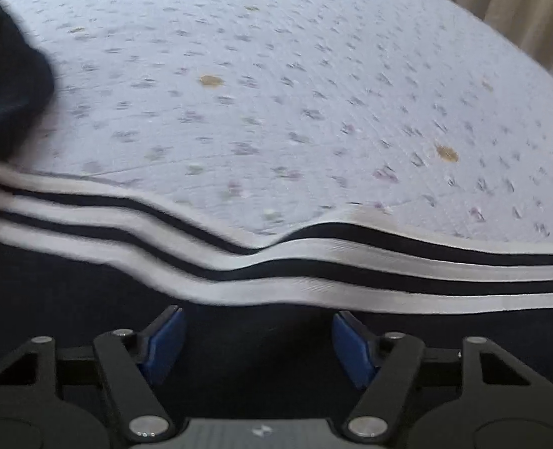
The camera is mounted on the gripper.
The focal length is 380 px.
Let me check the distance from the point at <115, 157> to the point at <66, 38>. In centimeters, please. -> 24.0
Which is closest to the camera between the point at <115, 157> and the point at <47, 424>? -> point at <47, 424>
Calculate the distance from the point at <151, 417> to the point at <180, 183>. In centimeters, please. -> 16.0
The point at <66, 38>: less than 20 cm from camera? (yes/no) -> no
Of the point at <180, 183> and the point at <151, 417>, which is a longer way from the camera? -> point at <180, 183>
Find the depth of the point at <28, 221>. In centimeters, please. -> 17.1
